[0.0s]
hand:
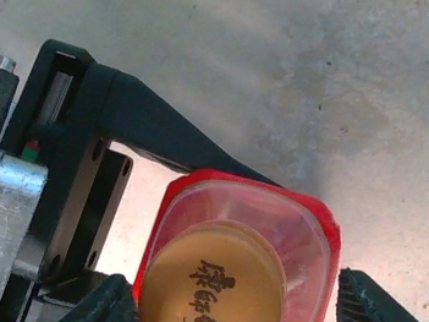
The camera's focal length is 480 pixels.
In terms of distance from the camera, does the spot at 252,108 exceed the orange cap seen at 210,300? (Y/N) Y
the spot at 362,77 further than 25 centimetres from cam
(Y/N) Y
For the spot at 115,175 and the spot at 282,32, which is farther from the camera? The spot at 282,32 is farther.
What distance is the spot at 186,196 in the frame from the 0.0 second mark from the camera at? Approximately 15.0 centimetres.
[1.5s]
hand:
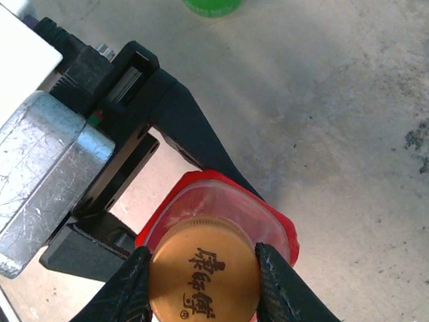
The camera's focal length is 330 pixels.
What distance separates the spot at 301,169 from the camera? It's 30.6 centimetres away.
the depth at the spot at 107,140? 8.1 centimetres or so.
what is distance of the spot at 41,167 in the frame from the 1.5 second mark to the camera 7.3 centimetres.
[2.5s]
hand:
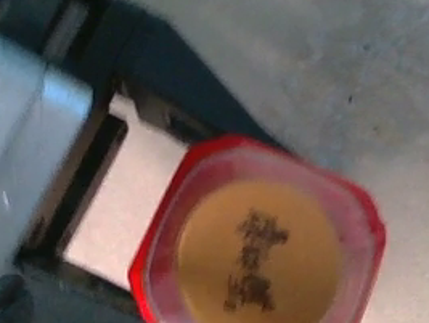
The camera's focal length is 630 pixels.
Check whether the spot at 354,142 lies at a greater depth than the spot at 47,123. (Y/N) Y
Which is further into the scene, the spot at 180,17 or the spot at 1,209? The farther one is the spot at 180,17.
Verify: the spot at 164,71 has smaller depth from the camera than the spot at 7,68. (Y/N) N
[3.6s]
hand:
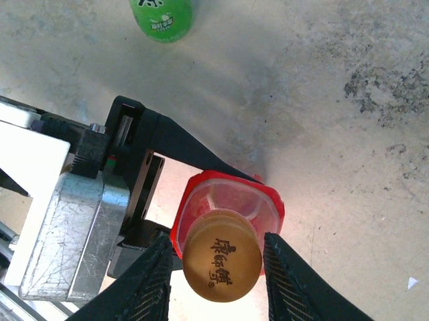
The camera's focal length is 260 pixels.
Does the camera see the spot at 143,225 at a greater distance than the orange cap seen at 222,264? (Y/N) Y
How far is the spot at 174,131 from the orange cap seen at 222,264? The distance is about 8.2 centimetres.
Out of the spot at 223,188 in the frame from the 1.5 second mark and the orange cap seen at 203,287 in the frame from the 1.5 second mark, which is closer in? The orange cap seen at 203,287 in the frame from the 1.5 second mark is closer.
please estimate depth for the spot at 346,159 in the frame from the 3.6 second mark 30.4 centimetres or so.
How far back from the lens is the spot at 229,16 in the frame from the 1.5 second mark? Roughly 33.0 centimetres from the viewpoint.
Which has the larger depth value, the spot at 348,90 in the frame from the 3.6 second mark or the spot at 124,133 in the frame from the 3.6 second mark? The spot at 348,90 in the frame from the 3.6 second mark is deeper.
